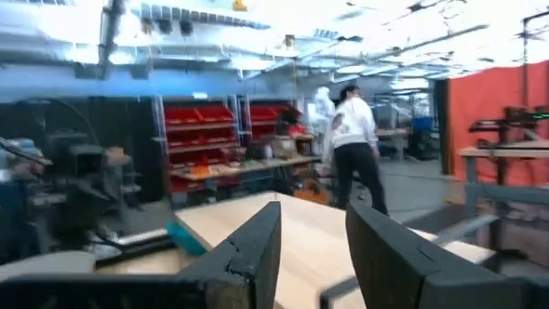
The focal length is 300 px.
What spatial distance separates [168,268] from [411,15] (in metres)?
5.061

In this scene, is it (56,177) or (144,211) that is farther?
(144,211)

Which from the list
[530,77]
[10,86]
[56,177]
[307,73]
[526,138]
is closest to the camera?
[56,177]

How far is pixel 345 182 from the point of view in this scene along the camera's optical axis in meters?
3.497

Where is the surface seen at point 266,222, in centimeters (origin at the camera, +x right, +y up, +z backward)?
(-0.2, -1.9, -8.4)

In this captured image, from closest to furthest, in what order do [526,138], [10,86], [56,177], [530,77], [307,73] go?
[56,177] → [526,138] → [530,77] → [10,86] → [307,73]

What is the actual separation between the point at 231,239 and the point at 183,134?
4504mm

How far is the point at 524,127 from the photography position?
2477 mm

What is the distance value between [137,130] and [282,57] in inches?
108.39

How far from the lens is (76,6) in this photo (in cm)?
382.9

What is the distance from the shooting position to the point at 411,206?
3.573 meters

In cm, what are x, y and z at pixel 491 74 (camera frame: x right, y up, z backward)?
(308.3, 112.9, -414.0)

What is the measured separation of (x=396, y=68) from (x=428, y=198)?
9.353ft

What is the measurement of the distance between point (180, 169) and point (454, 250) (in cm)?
332.4

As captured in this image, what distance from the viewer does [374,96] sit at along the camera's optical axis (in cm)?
585.7

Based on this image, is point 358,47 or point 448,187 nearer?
point 448,187

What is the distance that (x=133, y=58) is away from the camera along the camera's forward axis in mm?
4609

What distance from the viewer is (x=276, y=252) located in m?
0.086

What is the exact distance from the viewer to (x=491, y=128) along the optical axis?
248.8 centimetres

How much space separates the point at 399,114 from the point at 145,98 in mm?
4611

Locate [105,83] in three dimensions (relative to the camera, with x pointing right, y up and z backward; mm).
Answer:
(-2523, 1062, -4571)

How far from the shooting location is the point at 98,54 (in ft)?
14.715

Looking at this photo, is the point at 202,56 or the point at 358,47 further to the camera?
the point at 358,47
